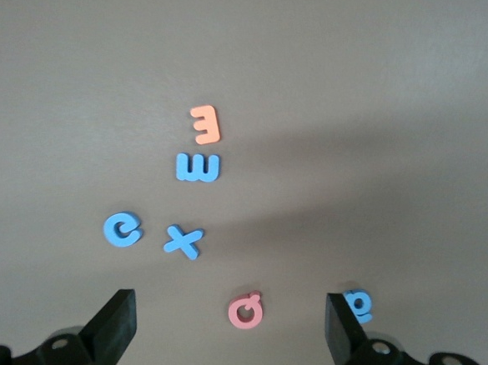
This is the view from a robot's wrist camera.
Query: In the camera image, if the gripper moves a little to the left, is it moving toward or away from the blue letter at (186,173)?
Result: toward
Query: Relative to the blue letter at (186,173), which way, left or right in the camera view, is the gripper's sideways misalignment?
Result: right
